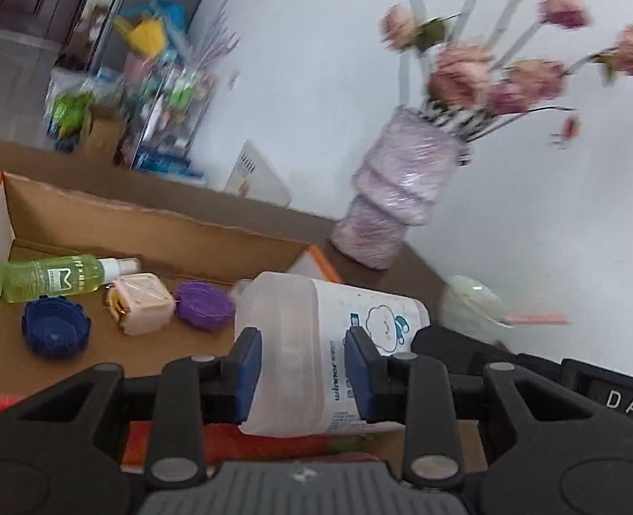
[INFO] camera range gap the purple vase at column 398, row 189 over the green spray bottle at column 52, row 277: 33 centimeters
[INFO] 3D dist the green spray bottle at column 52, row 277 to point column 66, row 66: 377 centimeters
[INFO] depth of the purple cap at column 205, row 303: 39 centimeters
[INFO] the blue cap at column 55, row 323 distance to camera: 29 centimeters
